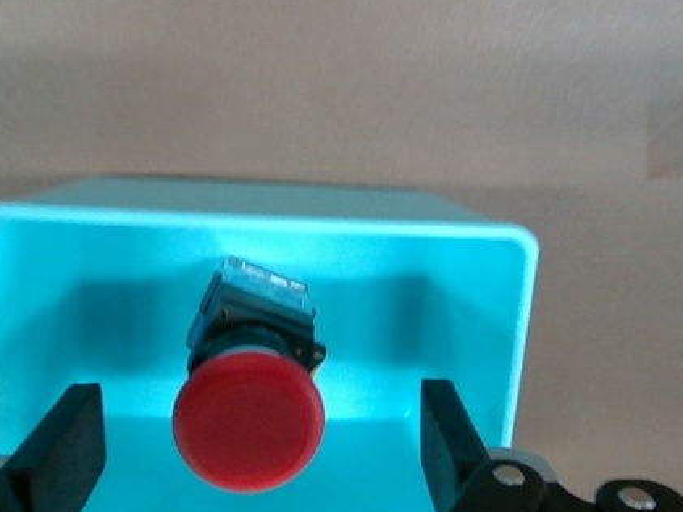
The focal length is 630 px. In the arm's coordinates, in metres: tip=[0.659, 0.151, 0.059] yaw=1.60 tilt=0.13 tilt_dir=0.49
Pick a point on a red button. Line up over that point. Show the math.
Red button: pixel (247, 422)
Spot straight below the gripper: (264, 403)
Error right in the picture ≈ -0.004 m
Error up in the picture ≈ 0.003 m
Picture right, in the arm's axes = (cos(yaw), sin(yaw)) = (cos(1.60), sin(1.60)) = (-0.029, 1.000)
Picture up, in the arm's axes = (-sin(yaw), cos(yaw)) = (-1.000, -0.029)
Move = error right · picture right + error up · picture up = -0.004 · (-0.029, 1.000) + 0.003 · (-1.000, -0.029) = (-0.003, -0.004) m
Target = tip + move = (0.659, 0.151) + (-0.003, -0.004) = (0.656, 0.147) m
Distance to move = √((-0.003)² + (-0.004)²) = 0.005 m
Lined up to begin with (within 0.02 m)? 0.005 < 0.02, so yes
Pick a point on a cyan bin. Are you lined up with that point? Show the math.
Cyan bin: pixel (251, 217)
Spot straight below the gripper: (264, 403)
Error right in the picture ≈ -0.002 m
Error up in the picture ≈ 0.050 m
Picture right, in the arm's axes = (cos(yaw), sin(yaw)) = (cos(1.60), sin(1.60)) = (-0.029, 1.000)
Picture up, in the arm's axes = (-sin(yaw), cos(yaw)) = (-1.000, -0.029)
Move = error right · picture right + error up · picture up = -0.002 · (-0.029, 1.000) + 0.050 · (-1.000, -0.029) = (-0.050, -0.003) m
Target = tip + move = (0.659, 0.151) + (-0.050, -0.003) = (0.609, 0.148) m
Distance to move = √((-0.050)² + (-0.003)²) = 0.050 m
Lined up (within 0.02 m)? 0.050 ≥ 0.02, so no
